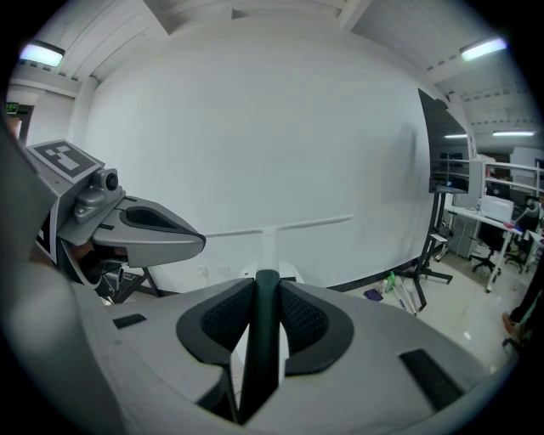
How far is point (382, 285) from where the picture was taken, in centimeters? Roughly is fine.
88 centimeters
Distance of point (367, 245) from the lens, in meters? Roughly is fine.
0.93 meters
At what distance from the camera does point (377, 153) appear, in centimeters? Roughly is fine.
75 centimeters
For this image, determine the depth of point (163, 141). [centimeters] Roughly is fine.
70 centimeters
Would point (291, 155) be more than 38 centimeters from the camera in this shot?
yes
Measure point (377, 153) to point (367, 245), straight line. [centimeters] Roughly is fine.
75 centimeters
